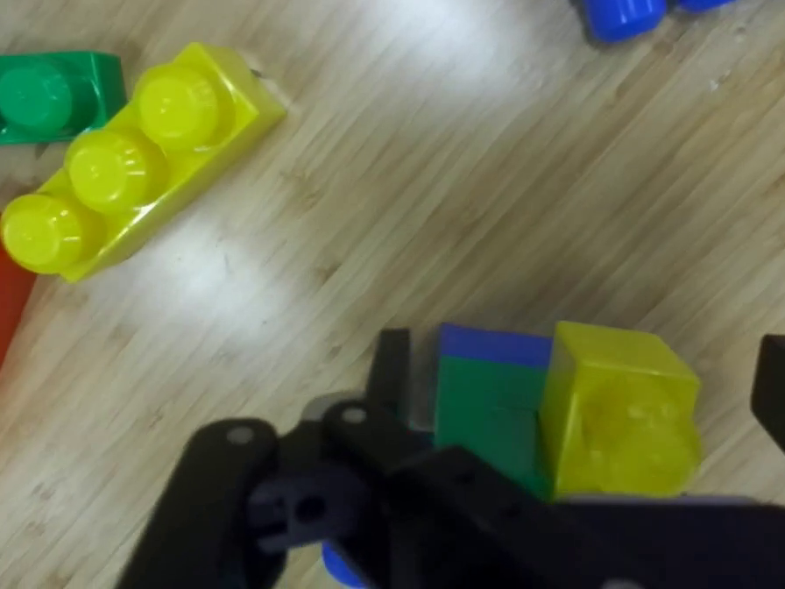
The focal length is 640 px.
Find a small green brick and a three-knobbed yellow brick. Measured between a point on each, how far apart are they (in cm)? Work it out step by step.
Small green brick: at (15, 99), depth ≈ 21.5 cm
Three-knobbed yellow brick: at (146, 168), depth ≈ 20.7 cm
Gap in the image plane ≈ 5.4 cm
Depth gap = 21.5 − 20.7 = 0.8 cm
Distance = √(gap in the image plane² + depth gap²) = √(5.4² + 0.8²) = 5.5 cm
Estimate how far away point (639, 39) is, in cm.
24.5
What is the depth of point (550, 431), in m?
0.176
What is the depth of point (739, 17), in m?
0.244
